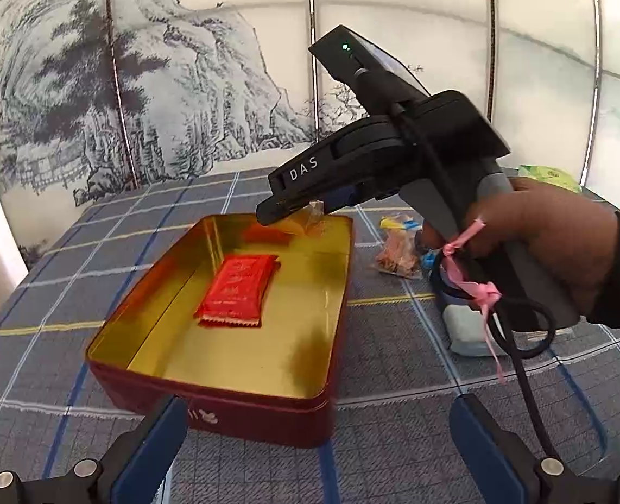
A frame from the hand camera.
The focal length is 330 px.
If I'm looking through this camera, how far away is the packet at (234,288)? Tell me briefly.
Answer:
Estimated at 308 millimetres.
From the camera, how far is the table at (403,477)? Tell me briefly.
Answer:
Roughly 156 millimetres.
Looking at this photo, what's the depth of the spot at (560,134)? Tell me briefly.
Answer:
Looks like 843 millimetres.
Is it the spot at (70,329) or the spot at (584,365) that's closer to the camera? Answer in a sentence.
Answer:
The spot at (584,365) is in front.
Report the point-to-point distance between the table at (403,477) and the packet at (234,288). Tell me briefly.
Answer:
Best guess: 220 millimetres.
